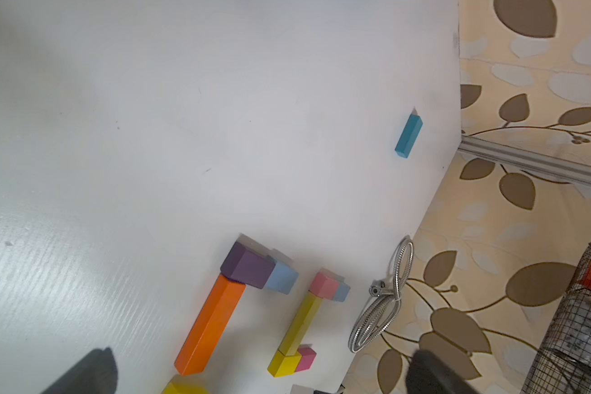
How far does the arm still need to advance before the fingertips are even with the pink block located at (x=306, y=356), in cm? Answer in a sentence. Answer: The fingertips would draw even with the pink block located at (x=306, y=356) after a forward move of 25.7 centimetres.
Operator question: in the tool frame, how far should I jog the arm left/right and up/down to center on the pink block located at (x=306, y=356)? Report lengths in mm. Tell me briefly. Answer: Move 70 millimetres to the right and 343 millimetres down.
